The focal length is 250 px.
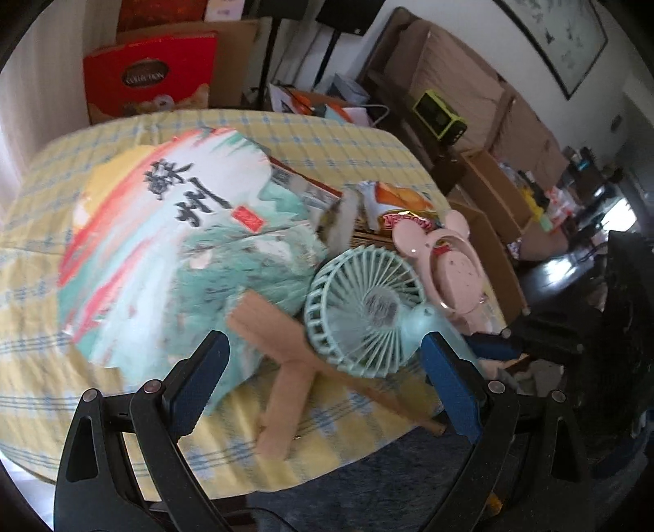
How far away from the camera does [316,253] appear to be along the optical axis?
16.3 cm

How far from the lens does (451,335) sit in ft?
0.46

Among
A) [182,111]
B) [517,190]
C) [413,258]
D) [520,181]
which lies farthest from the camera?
[520,181]

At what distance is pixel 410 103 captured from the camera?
0.62 m

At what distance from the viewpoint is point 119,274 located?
0.394 ft

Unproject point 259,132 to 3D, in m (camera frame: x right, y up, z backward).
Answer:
(-0.080, 0.160, -0.273)

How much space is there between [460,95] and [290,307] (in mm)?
1053

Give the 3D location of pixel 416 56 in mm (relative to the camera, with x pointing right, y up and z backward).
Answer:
(348, 782, -667)

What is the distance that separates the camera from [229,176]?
6.29 inches

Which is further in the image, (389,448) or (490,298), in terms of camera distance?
(490,298)

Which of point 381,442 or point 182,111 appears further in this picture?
point 182,111

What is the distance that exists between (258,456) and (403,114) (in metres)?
0.80

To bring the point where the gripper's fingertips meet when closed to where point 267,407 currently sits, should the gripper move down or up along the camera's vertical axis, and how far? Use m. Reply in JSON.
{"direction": "down", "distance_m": 0.053}

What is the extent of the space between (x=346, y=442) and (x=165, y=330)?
134 mm

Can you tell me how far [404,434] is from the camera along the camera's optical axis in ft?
0.50

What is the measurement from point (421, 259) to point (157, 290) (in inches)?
7.53

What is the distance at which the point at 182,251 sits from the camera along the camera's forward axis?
0.14 meters

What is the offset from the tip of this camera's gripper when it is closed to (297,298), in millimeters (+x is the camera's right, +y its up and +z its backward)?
(-16, 14, -19)

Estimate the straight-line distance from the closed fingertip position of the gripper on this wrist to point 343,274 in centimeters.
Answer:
3.7

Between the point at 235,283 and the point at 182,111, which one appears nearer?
the point at 235,283

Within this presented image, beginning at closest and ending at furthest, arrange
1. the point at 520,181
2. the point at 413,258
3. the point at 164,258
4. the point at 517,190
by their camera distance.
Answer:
1. the point at 164,258
2. the point at 413,258
3. the point at 517,190
4. the point at 520,181

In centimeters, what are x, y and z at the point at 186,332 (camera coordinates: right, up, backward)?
(-7.8, -3.9, -12.4)

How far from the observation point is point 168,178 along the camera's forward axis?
14.6 cm

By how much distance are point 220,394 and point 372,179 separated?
10.86 inches

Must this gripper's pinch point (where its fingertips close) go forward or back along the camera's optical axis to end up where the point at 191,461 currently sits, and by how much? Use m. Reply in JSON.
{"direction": "back", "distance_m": 0.031}

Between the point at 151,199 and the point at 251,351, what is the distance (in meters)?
0.12

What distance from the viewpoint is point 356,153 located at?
1.035 ft
